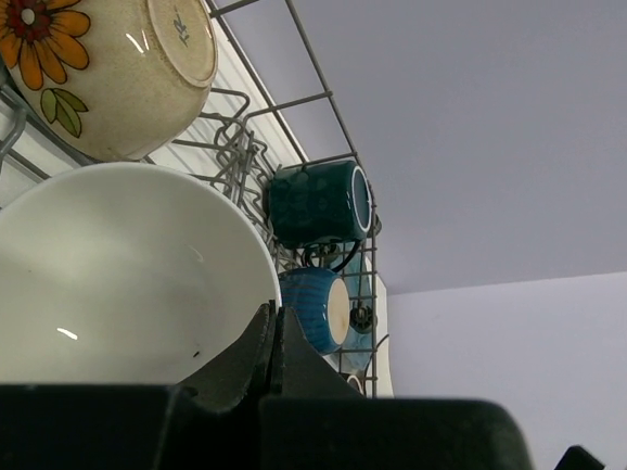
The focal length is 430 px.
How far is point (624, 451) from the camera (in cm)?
70.4
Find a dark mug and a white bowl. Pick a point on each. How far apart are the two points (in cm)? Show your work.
Dark mug: at (320, 203), depth ≈ 41.8 cm
White bowl: at (122, 271), depth ≈ 17.9 cm
Offset in the image plane ≈ 11.6 cm
Depth offset = 41.8 − 17.9 = 23.9 cm
Total distance = √(offset in the image plane² + depth offset²) = √(11.6² + 23.9²) = 26.6 cm
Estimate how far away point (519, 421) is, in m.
0.781
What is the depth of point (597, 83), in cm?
45.0
